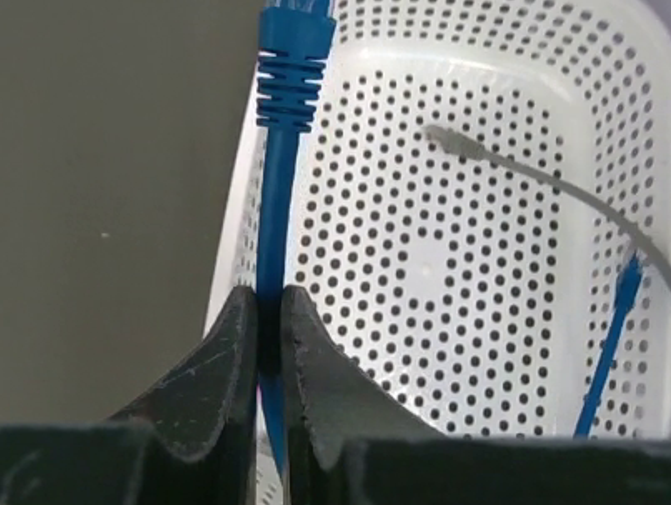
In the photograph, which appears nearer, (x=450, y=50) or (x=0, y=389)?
(x=0, y=389)

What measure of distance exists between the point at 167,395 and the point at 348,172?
14.47 inches

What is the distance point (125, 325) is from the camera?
422mm

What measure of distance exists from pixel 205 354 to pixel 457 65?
39.6 cm

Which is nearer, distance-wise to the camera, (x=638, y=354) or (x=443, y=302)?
(x=638, y=354)

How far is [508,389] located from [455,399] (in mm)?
36

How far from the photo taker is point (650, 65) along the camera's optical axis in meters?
0.382

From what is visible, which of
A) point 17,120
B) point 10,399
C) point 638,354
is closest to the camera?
point 638,354

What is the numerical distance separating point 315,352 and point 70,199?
1.245ft

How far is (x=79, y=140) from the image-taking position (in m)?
0.442

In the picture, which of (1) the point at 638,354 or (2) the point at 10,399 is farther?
(2) the point at 10,399

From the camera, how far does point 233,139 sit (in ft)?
1.469

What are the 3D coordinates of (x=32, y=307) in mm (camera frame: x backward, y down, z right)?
(-421, 37, -201)

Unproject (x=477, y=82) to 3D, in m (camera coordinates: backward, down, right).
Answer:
(-0.454, -0.118, 0.098)

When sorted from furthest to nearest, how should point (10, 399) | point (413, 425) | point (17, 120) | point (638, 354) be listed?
point (17, 120), point (10, 399), point (638, 354), point (413, 425)

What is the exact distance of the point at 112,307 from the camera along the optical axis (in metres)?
0.424

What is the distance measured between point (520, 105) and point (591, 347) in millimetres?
166

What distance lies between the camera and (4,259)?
425 millimetres

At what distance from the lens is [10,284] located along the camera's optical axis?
0.422 metres

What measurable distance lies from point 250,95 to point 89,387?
22.4 centimetres

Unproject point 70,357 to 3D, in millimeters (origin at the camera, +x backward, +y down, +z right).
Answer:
(-417, 68, -172)

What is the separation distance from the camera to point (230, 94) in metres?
0.454

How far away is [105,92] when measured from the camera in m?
0.449
